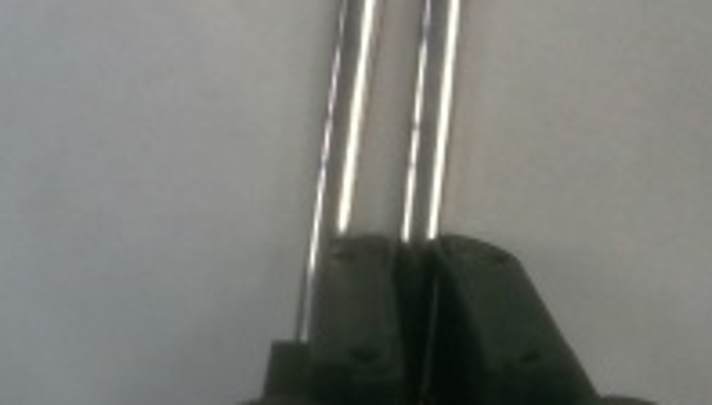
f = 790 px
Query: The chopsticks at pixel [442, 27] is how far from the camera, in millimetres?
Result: About 108 mm from the camera.
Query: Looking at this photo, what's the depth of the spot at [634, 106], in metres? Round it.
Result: I'd say 0.11 m.
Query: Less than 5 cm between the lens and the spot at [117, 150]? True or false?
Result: False
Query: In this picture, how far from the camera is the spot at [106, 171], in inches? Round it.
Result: Maybe 4 in.
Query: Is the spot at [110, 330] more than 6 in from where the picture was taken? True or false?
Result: False
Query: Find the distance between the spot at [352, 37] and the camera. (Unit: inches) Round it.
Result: I'd estimate 4 in.
